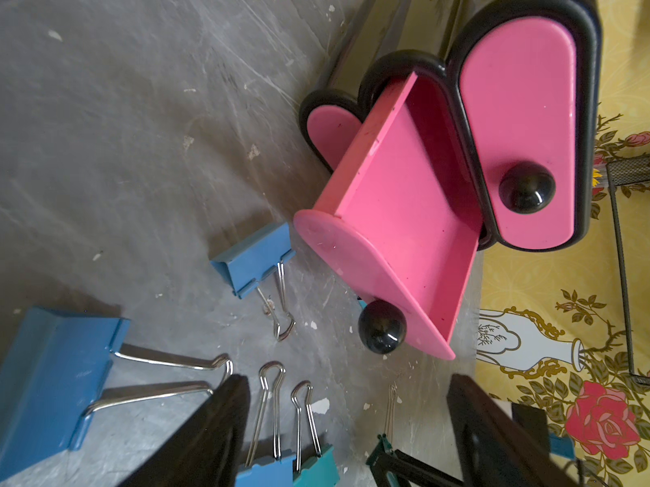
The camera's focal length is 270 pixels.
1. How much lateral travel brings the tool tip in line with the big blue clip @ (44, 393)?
0.109 metres to the left
